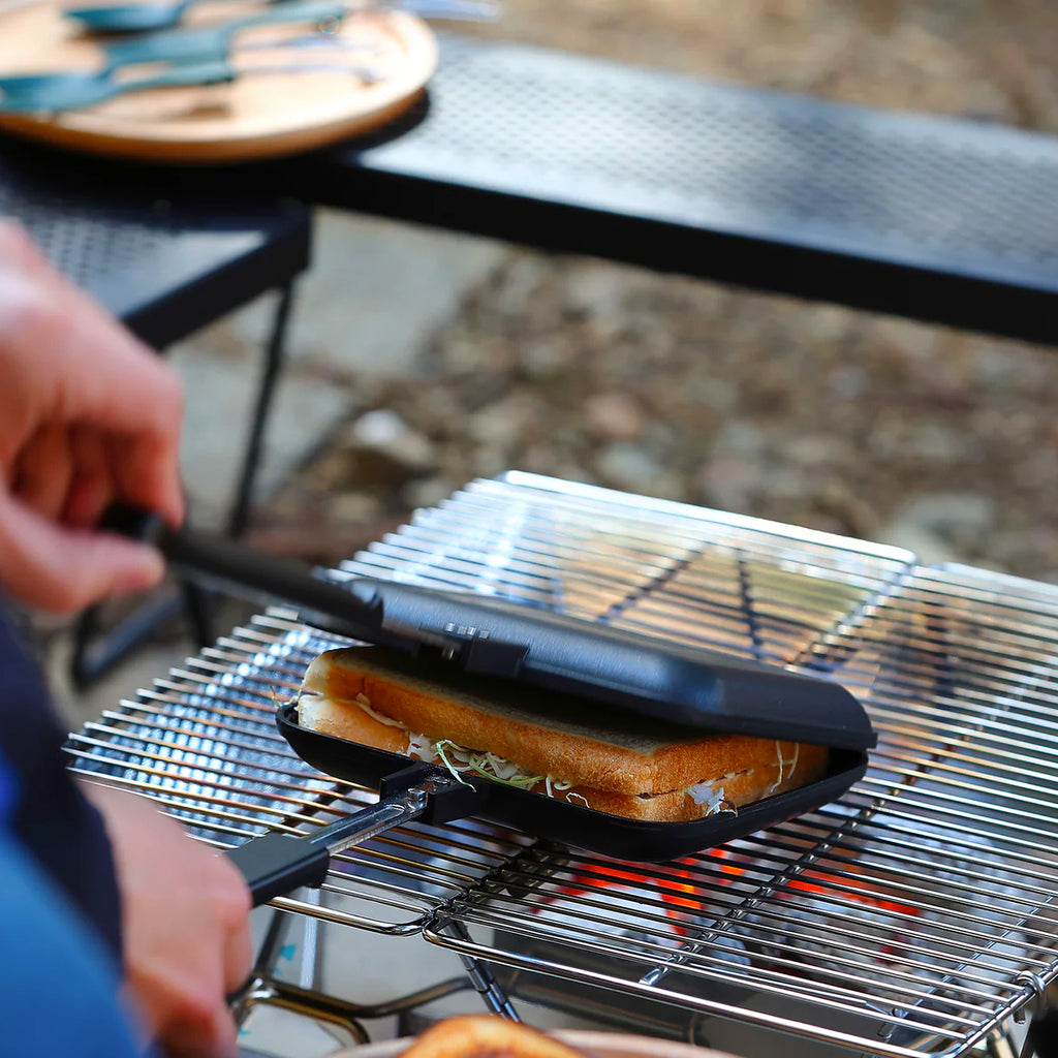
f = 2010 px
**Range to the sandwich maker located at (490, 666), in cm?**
57.6 centimeters.

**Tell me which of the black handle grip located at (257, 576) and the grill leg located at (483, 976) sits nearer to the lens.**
The black handle grip.

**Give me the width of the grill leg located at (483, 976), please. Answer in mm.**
7 millimeters.

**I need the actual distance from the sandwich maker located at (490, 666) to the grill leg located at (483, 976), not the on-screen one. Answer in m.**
0.099 meters.

